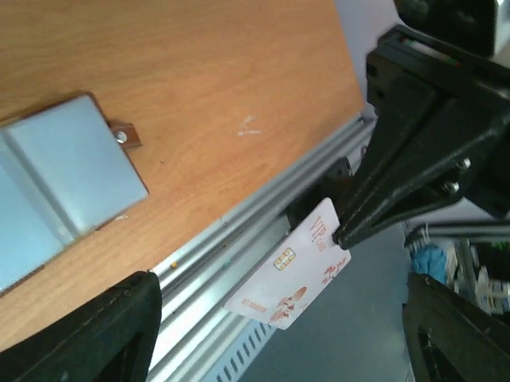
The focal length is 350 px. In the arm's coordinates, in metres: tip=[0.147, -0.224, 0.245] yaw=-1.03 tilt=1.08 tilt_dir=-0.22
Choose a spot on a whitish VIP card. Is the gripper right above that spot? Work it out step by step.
Whitish VIP card: at (306, 262)
Where the gripper would land: (18, 263)
Error right in the image ≈ 0.049 m
Error up in the image ≈ 0.006 m
Image right, in the arm's axes = (cos(yaw), sin(yaw)) = (cos(-1.03), sin(-1.03)) = (0.515, -0.857)
Image up, in the arm's axes = (-sin(yaw), cos(yaw)) = (0.857, 0.515)
Move = error right · image right + error up · image up = 0.049 · (0.515, -0.857) + 0.006 · (0.857, 0.515) = (0.030, -0.039) m
Target = tip + move = (0.147, -0.224) + (0.030, -0.039) = (0.177, -0.263) m
Distance to move = √(0.030² + (-0.039)²) = 0.049 m
Lined up (within 0.02 m)? 0.049 ≥ 0.02, so no
